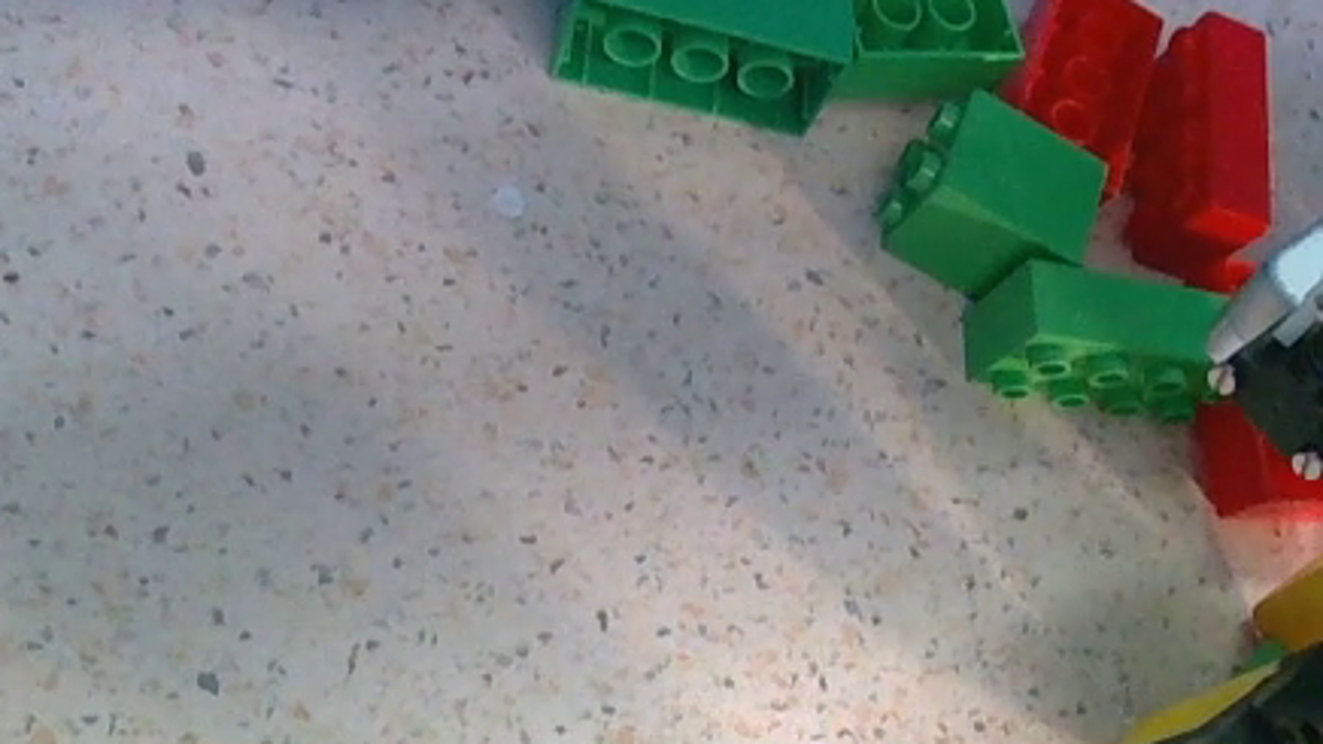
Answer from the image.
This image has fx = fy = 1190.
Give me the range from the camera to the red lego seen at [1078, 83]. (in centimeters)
30.6 centimeters
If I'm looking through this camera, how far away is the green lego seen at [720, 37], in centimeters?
26.7 centimeters
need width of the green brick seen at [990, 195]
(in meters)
0.046 meters
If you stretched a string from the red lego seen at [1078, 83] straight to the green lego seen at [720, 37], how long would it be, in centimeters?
10.0 centimeters
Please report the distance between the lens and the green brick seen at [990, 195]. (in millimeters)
268 millimeters
